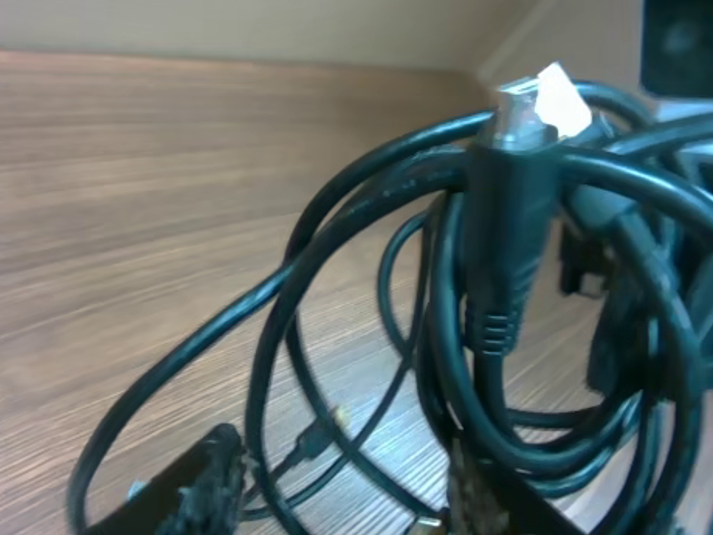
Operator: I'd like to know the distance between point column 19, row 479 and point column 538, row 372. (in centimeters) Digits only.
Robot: 52.3
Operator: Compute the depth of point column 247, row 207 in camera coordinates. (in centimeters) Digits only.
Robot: 50.9
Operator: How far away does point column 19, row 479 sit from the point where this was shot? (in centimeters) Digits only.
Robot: 29.5
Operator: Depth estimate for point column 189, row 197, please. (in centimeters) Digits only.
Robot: 47.8
